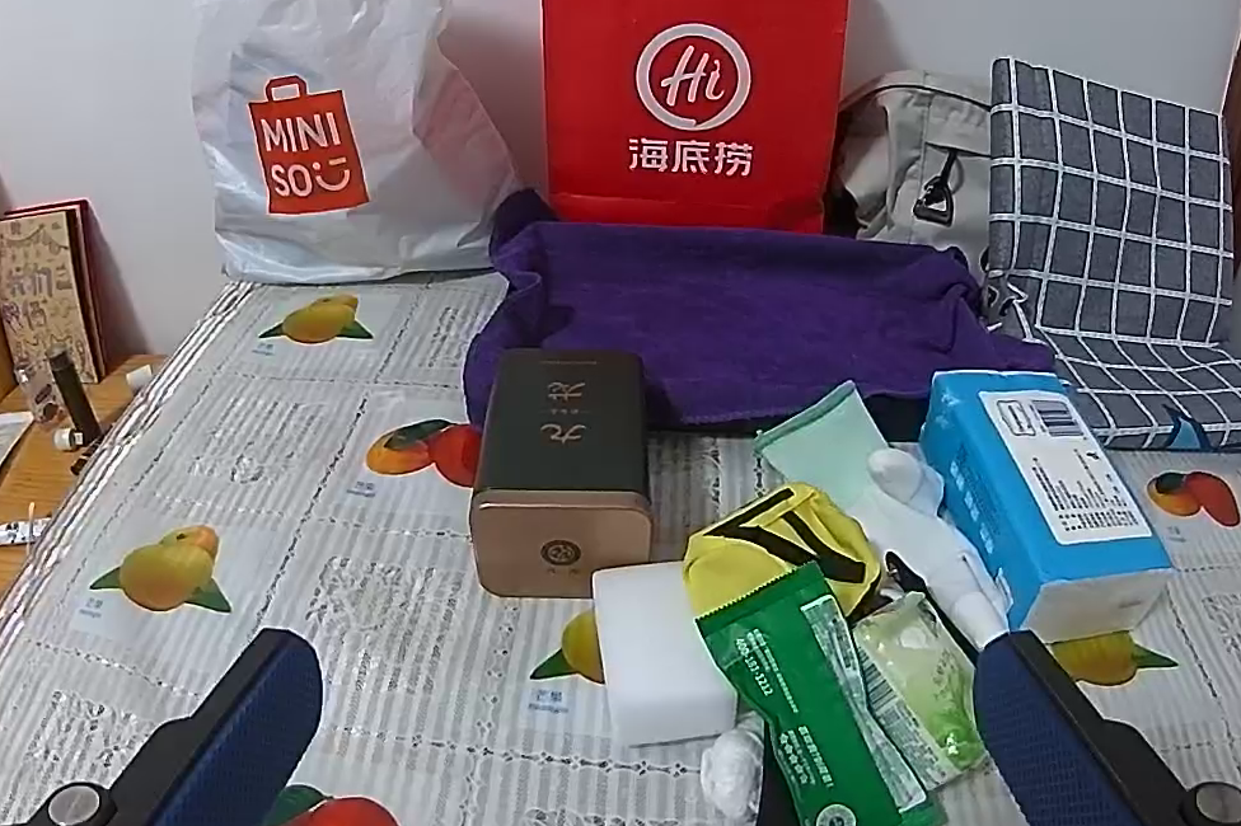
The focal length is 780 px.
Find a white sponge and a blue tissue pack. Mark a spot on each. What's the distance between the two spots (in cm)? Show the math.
White sponge: at (665, 686), depth ~ 29.4 cm
Blue tissue pack: at (1033, 492), depth ~ 35.5 cm
Offset in the image plane ~ 19.7 cm
Depth offset = 35.5 - 29.4 = 6.1 cm
Distance = sqrt(offset in the image plane**2 + depth offset**2) = sqrt(19.7**2 + 6.1**2) = 20.6 cm
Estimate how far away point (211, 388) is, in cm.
47.8
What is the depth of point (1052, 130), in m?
0.516
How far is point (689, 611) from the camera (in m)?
0.322
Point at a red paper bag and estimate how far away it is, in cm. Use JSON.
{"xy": [694, 43], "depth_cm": 53.1}
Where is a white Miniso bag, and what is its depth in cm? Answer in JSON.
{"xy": [355, 159], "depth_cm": 49.5}
